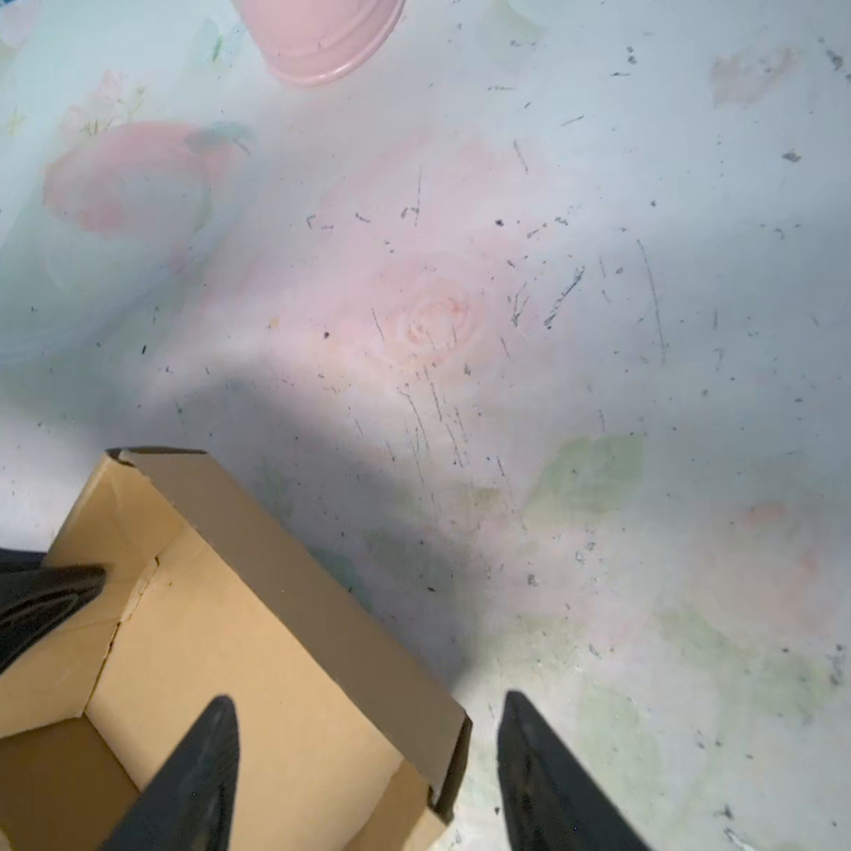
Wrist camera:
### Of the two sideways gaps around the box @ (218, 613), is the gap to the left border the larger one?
no

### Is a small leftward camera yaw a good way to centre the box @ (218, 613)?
yes

